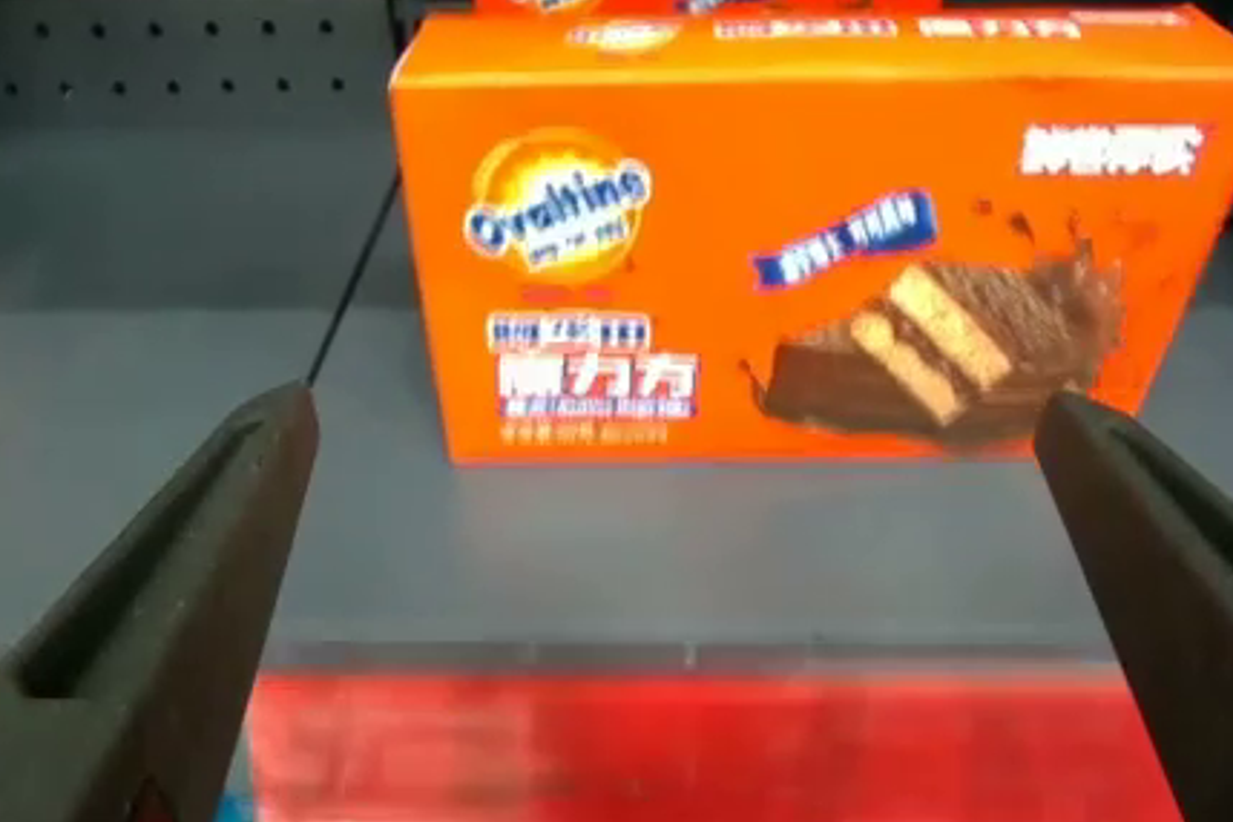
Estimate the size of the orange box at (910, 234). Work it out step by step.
Real size ≈ 18.4 cm
Edge pixels: (414, 241), (1216, 231)
Apparent size = √((1216 − 414)² + (241 − 231)²) = 802 px
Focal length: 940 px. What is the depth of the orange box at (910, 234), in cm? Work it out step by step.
Depth = focal length × real size / apparent size = 940 × 18.4 / 802 = 21.6 cm
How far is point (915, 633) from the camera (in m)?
0.21
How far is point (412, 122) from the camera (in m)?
0.20
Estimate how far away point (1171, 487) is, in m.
0.10
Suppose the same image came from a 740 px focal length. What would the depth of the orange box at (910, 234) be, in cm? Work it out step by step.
Depth = focal length × real size / apparent size = 740 × 18.4 / 802 = 17.0 cm
